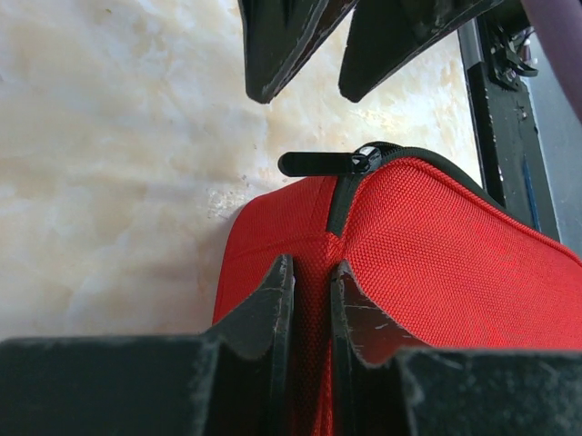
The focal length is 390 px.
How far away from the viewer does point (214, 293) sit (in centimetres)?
20.4

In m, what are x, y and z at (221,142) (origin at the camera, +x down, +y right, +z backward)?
(-0.043, -0.039, -0.227)

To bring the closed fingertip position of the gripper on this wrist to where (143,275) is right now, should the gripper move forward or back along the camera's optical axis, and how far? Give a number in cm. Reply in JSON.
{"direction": "forward", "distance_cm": 3.7}

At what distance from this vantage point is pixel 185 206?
0.206 meters

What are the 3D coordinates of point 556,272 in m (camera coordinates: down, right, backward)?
(0.033, 0.161, -0.228)

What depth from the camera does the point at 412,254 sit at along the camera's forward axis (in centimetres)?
16.3

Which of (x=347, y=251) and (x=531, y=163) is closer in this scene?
(x=347, y=251)

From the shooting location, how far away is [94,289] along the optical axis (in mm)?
173

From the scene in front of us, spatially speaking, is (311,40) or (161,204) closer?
(311,40)

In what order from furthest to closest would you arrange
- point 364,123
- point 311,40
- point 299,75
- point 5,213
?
point 364,123 > point 299,75 > point 5,213 > point 311,40

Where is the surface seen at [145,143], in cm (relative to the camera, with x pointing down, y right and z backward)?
(-3.8, -7.3, -20.1)

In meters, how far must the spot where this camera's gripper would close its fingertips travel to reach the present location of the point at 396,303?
0.038

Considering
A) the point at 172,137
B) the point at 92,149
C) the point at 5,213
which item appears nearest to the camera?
the point at 5,213

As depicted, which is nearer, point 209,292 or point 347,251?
point 347,251

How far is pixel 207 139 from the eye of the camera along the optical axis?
22.2 cm

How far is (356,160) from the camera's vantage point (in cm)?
15.2

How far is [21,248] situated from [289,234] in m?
0.108

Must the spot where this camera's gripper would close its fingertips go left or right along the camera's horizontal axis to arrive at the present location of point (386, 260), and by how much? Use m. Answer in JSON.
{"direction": "right", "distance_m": 0.030}

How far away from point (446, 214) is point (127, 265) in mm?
148

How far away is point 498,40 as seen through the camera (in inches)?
18.88

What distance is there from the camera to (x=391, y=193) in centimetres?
16.3

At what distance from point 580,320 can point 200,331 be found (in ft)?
0.746

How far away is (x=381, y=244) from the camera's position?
15.6cm

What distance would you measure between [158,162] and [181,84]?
0.161 ft

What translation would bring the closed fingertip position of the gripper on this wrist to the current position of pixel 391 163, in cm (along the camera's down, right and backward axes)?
(-4.3, 3.5, -1.6)

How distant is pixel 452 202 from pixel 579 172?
54.3cm

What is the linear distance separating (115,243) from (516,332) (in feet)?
0.655
